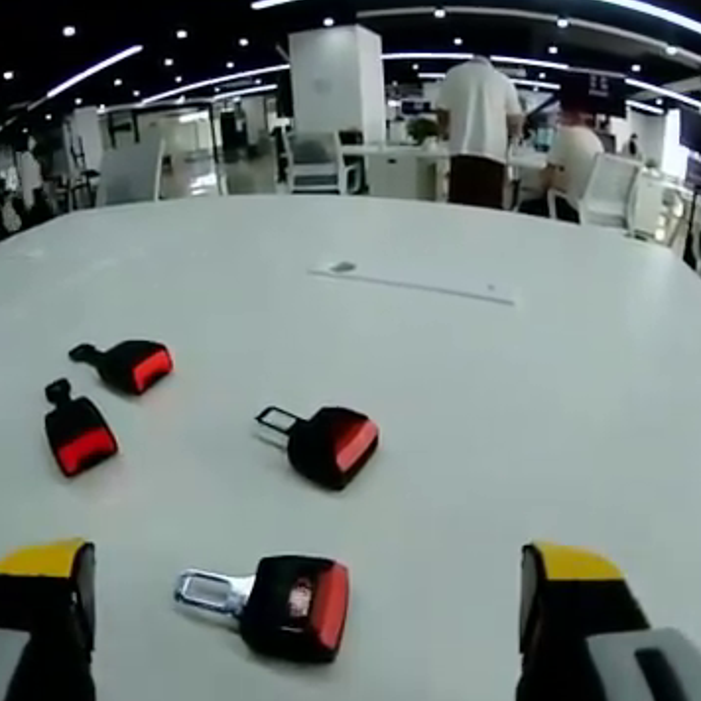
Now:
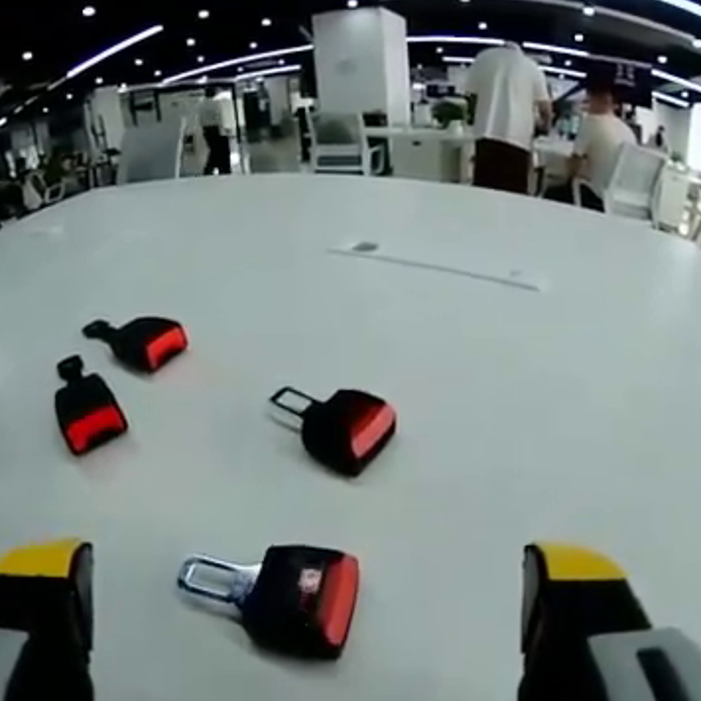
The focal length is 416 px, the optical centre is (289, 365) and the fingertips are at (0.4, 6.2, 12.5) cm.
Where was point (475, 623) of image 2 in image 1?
[465, 627]
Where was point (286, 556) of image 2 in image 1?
[278, 566]
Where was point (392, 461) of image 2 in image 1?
[377, 474]
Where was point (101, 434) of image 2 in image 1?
[92, 456]
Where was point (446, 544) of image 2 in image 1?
[432, 551]
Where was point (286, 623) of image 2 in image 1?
[280, 629]
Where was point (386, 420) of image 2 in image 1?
[369, 435]
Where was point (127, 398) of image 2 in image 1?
[116, 421]
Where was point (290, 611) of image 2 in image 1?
[283, 618]
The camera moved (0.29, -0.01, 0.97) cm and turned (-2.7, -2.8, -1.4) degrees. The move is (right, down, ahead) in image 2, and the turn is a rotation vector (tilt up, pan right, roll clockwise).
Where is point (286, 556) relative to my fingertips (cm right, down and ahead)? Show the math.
Match in image 1: (278, 566)
Lens distortion: too large to triangulate
Estimated depth ~ 18.1 cm
Right of the camera ~ -0.2 cm
Down from the camera ~ 9.0 cm
Offset = (right, down, depth) - fingertips = (-0.2, 9.0, 18.1) - (0.4, 6.2, 12.5) = (-0.6, 2.8, 5.6) cm
Between the fingers? no
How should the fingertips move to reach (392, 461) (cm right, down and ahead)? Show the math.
Match in image 1: (377, 474)
Lens distortion: small
With the camera's turn undone = (377, 474) rotated by (2.7, 2.8, 1.4) degrees = (395, 457)
Shift in y = 457 - 461 = -4 px, too small to triangulate
Estimated depth ~ 25.7 cm
Right of the camera ~ 6.6 cm
Down from the camera ~ 6.2 cm
Offset = (right, down, depth) - fingertips = (6.6, 6.2, 25.7) - (0.4, 6.2, 12.5) = (6.2, 0.0, 13.2) cm
Between the fingers? no
